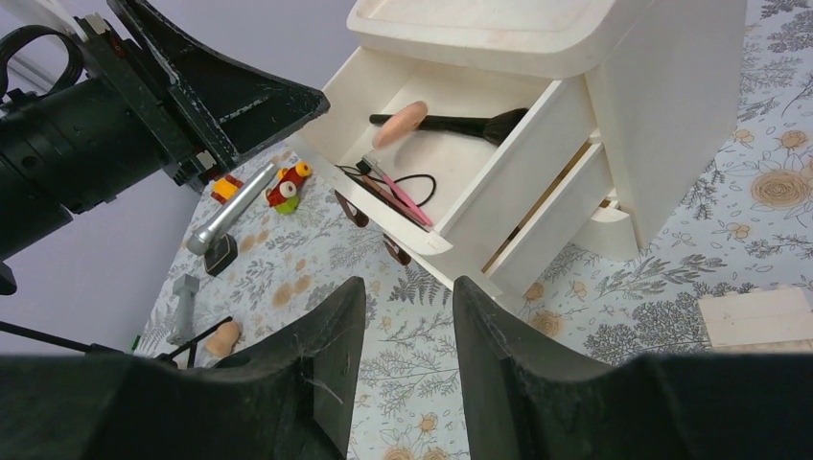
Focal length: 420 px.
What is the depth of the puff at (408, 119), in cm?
39.4
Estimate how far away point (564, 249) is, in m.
0.441
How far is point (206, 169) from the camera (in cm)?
23.0
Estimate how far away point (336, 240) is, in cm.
64.2
